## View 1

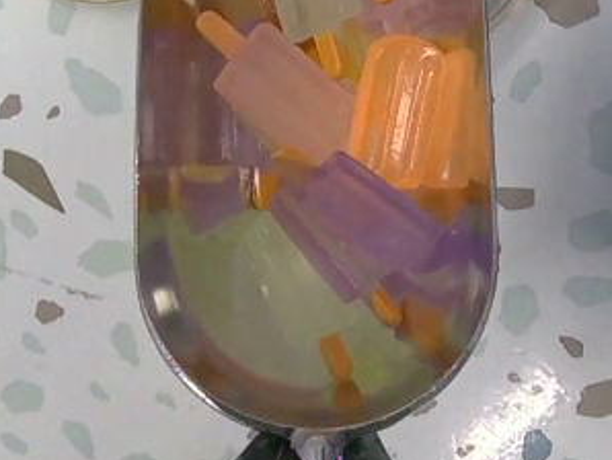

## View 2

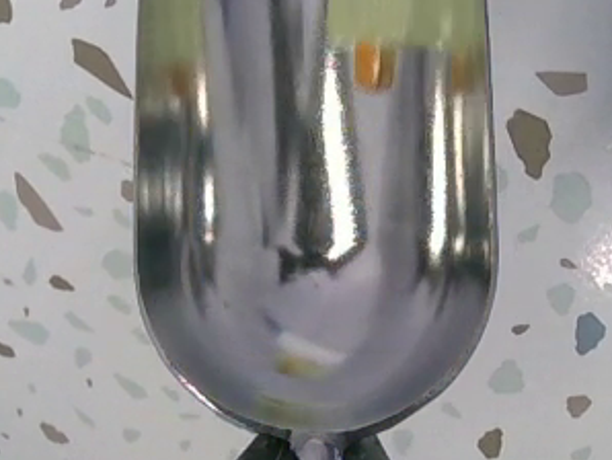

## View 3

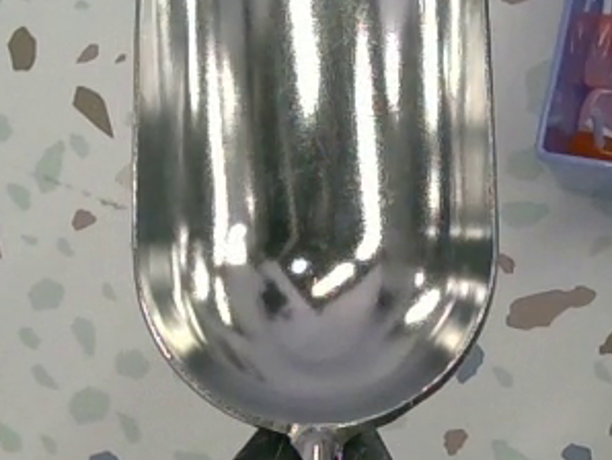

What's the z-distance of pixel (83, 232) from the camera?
33.9 cm

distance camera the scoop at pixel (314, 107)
12.4 cm

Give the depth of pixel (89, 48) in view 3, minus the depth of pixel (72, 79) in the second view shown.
5.5 cm

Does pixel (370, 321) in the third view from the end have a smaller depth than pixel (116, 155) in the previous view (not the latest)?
Yes

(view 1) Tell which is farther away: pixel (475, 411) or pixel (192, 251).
Pixel (475, 411)

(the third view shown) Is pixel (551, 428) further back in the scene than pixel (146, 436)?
No

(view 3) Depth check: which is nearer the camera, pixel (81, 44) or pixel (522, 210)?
Pixel (522, 210)

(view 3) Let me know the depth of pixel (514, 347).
27.4 cm

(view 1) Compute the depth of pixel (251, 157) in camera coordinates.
12.8 cm

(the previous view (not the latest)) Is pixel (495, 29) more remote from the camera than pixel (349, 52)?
Yes

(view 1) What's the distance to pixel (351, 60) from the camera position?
13.1 cm

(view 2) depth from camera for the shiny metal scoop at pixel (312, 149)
12.0 cm

